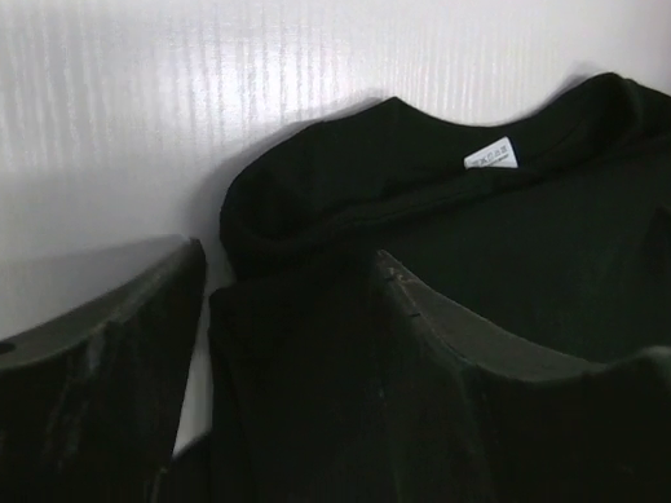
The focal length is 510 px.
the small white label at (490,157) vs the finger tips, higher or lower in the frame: higher
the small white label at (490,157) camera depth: 0.202 meters
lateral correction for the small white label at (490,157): right: 0.084 meters
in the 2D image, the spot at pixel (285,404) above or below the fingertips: below
